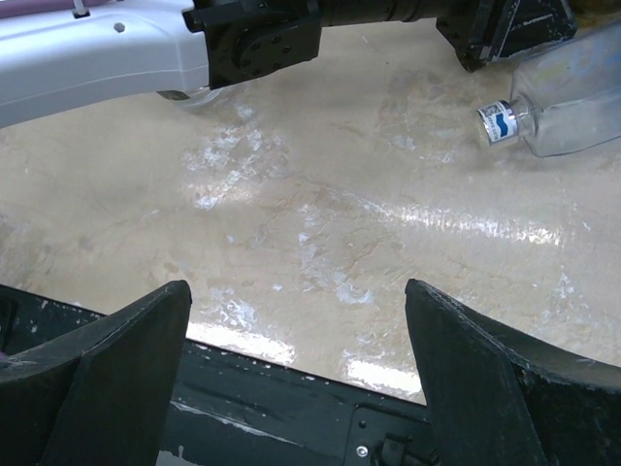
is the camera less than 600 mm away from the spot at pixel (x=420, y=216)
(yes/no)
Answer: Yes
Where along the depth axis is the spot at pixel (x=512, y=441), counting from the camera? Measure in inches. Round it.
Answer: 3 in
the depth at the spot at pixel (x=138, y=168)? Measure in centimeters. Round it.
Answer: 47 cm
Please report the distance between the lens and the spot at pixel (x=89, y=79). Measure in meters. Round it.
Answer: 0.22 m
